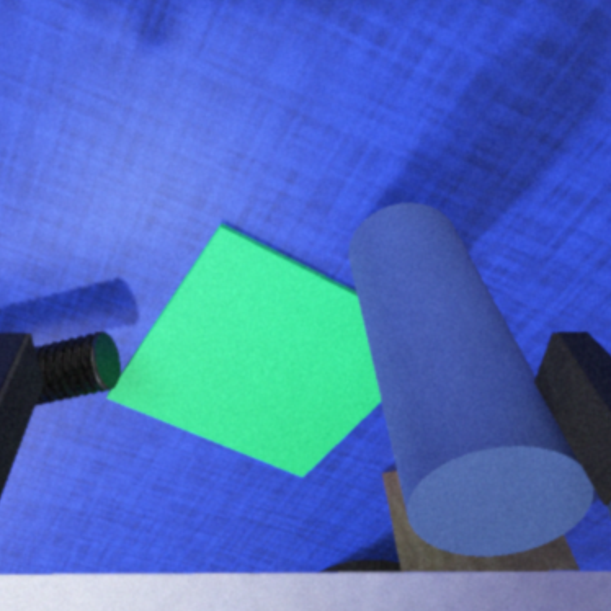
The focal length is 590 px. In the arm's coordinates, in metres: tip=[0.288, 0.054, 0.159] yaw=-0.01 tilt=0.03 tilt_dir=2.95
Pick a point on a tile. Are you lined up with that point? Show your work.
Tile: pixel (255, 356)
Going straight down, the gripper lands at: (279, 179)
Error right in the image ≈ -0.006 m
Error up in the image ≈ -0.071 m
Image right, in the arm's axes = (cos(yaw), sin(yaw)) = (cos(-0.01), sin(-0.01)) = (1.000, -0.010)
Image up, in the arm's axes = (-sin(yaw), cos(yaw)) = (0.010, 1.000)
Move = error right × image right + error up × image up = -0.006 × (1.000, -0.010) + (-0.071) × (0.010, 1.000) = (-0.007, -0.071) m
New position = tip + move = (0.288, 0.054) + (-0.007, -0.071) = (0.281, -0.017) m
Distance to move = √((-0.007)² + (-0.071)²) = 0.071 m
Lined up (within 0.02 m)? 0.071 ≥ 0.02, so no
